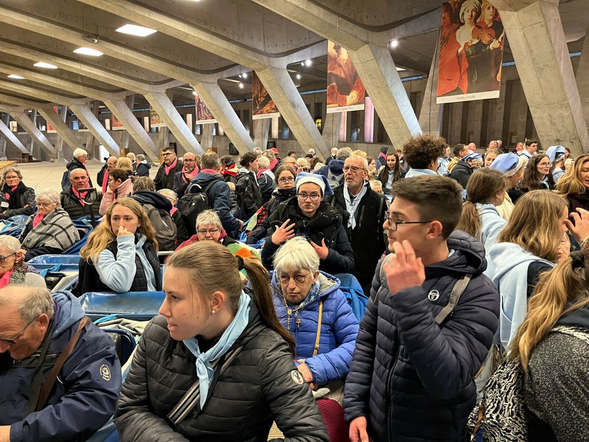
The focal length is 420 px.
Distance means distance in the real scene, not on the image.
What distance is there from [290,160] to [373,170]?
7.83 feet

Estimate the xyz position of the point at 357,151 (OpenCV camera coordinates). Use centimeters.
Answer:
(85, -94, 570)

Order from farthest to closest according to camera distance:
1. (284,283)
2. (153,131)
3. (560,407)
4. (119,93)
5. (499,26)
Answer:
(153,131), (119,93), (499,26), (284,283), (560,407)

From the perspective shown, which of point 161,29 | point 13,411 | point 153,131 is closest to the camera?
point 13,411

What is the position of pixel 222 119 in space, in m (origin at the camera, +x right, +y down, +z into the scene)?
(-3.70, -5.20, 21.70)

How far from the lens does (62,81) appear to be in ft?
84.7

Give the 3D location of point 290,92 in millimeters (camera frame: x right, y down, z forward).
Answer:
(-182, -5400, 17766)

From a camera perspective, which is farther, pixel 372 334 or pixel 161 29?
pixel 161 29

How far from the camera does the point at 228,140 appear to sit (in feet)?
116

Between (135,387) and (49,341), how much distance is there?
0.64 m

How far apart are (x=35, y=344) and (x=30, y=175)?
2604 centimetres

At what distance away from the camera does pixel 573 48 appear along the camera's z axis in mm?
17250

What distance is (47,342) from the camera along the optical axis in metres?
2.03

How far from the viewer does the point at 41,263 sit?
15.3 feet

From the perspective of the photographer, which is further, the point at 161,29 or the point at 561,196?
the point at 161,29

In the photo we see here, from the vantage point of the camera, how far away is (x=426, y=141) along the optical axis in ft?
12.9

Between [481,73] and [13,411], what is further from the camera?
[481,73]

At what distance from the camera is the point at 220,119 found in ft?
71.5

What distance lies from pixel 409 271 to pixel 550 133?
10.5 meters

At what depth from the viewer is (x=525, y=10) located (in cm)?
885

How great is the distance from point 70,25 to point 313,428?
17706 millimetres

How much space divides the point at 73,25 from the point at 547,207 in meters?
17.4

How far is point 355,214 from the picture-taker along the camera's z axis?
13.8 ft
